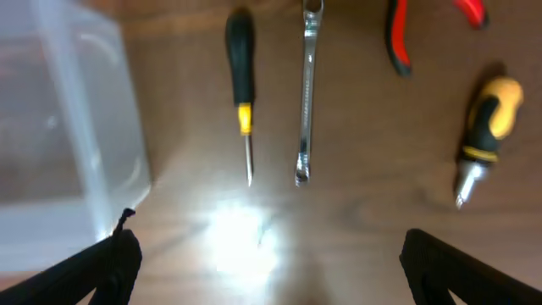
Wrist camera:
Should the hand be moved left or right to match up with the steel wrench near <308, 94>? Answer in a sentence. To reach the steel wrench near <308, 94>, the hand has to go right.
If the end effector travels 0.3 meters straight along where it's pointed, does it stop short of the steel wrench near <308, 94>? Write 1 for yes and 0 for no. 0
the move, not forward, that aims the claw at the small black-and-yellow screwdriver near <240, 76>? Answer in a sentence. The planar move that aligns the end effector with the small black-and-yellow screwdriver near <240, 76> is 0.025 meters left and 0.031 meters up.
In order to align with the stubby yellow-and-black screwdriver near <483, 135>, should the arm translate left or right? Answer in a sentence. In this image, the stubby yellow-and-black screwdriver near <483, 135> sits on the gripper's right.
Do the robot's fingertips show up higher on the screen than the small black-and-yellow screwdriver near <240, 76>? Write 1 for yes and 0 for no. 0.
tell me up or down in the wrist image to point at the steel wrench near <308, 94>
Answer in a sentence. In the camera picture, the jaws need to travel toward the steel wrench near <308, 94> by going up.
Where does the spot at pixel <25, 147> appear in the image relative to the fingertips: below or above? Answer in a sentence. In the image, the spot at pixel <25, 147> is above the fingertips.
